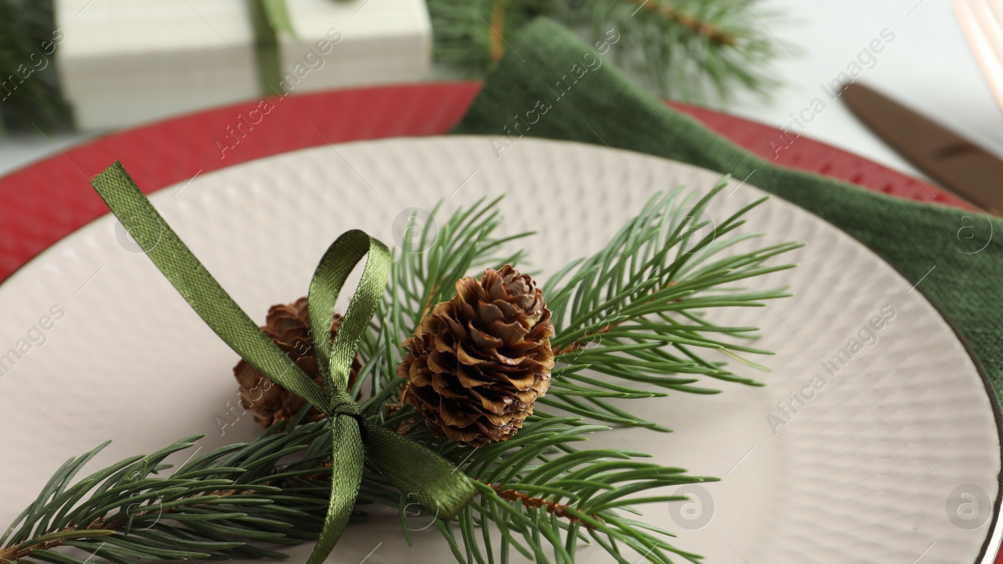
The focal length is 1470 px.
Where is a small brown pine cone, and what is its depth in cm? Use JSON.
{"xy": [482, 358], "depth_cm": 26.9}
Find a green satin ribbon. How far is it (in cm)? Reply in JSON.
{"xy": [287, 374], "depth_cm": 29.0}
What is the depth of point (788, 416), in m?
0.327
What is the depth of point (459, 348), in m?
0.270
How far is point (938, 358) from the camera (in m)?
0.330
